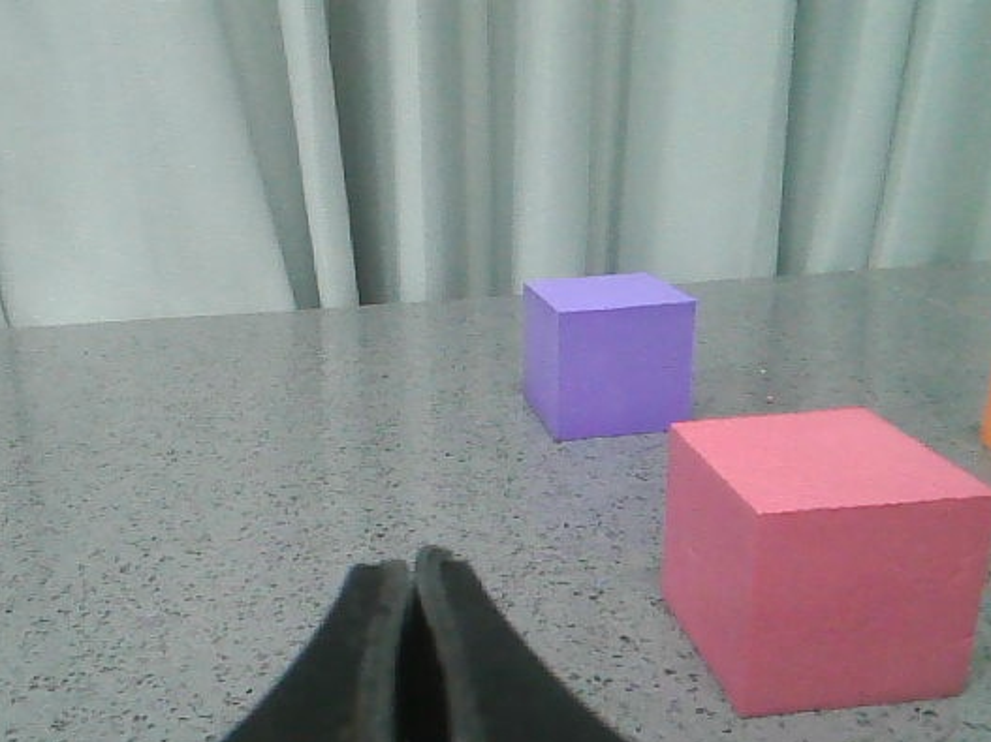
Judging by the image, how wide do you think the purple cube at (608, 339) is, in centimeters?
roughly 8.0cm
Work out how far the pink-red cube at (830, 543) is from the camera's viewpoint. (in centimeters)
I'd estimate 22.2cm.
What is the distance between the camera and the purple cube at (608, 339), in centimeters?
39.5cm or so.
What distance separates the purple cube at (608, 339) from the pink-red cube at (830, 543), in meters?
About 0.185m.
